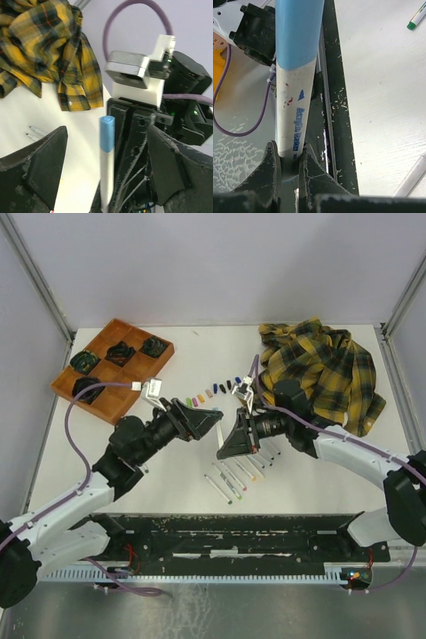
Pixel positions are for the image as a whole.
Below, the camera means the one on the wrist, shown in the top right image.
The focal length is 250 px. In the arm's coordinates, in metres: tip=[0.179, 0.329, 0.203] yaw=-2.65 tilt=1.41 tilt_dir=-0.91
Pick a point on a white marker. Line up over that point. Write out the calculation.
White marker: pixel (294, 115)
Where the gripper would land: (415, 185)
Error right in the image ≈ 0.043 m (measured parallel to the ground, though from here the point appears left of the landing spot)
Error up in the image ≈ -0.007 m (measured parallel to the ground, though from here the point appears above the landing spot)
Image right, in the arm's axes = (cos(yaw), sin(yaw)) = (cos(-2.65), sin(-2.65)) = (-0.882, -0.472)
Image up, in the arm's axes = (-sin(yaw), cos(yaw)) = (0.472, -0.882)
Move = error right * image right + error up * image up = 0.043 * (-0.882, -0.472) + (-0.007) * (0.472, -0.882) = (-0.041, -0.014) m
Target = tip + move = (0.179, 0.329) + (-0.041, -0.014) = (0.138, 0.315) m
Distance to move = sqrt((-0.041)^2 + (-0.014)^2) = 0.043 m
Lined up already (within 0.02 m)? 0.043 >= 0.02, so no
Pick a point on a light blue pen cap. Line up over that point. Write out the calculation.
Light blue pen cap: pixel (301, 17)
Where the gripper would land: (415, 185)
Error right in the image ≈ 0.071 m (measured parallel to the ground, though from here the point appears left of the landing spot)
Error up in the image ≈ 0.002 m
Image right, in the arm's axes = (cos(yaw), sin(yaw)) = (cos(-2.65), sin(-2.65)) = (-0.882, -0.472)
Image up, in the arm's axes = (-sin(yaw), cos(yaw)) = (0.472, -0.882)
Move = error right * image right + error up * image up = 0.071 * (-0.882, -0.472) + 0.002 * (0.472, -0.882) = (-0.062, -0.035) m
Target = tip + move = (0.179, 0.329) + (-0.062, -0.035) = (0.117, 0.294) m
Distance to move = sqrt((-0.062)^2 + (-0.035)^2) = 0.071 m
Lined up already (within 0.02 m)? 0.071 >= 0.02, so no
